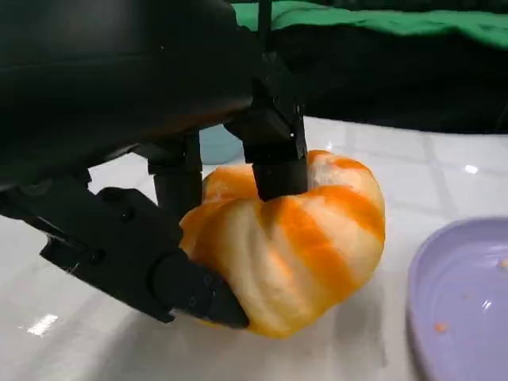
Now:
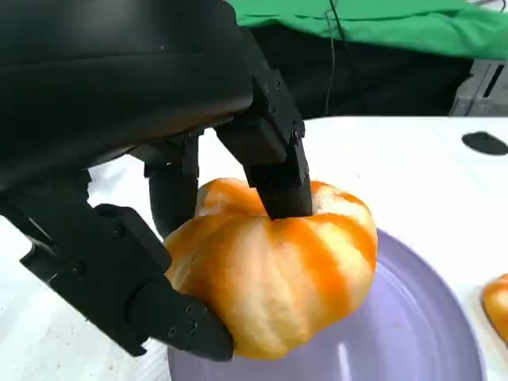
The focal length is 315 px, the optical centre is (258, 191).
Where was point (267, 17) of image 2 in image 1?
[446, 26]
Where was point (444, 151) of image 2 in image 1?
out of view
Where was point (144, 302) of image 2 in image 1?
on the gripper
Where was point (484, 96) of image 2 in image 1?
out of view
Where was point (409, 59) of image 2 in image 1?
out of view
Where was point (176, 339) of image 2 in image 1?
on the gripper
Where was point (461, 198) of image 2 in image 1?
out of view
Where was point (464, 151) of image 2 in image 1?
out of view
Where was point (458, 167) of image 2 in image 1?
out of view
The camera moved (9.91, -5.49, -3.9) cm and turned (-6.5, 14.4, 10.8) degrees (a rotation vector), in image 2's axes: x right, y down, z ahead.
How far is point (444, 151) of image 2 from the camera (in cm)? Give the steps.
Same point in image 1: out of view, so can't triangulate
Depth ~ 41.2 cm
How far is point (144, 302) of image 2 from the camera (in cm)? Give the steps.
Same point in image 1: it moves with the camera, so can't triangulate
Depth ~ 8.5 cm
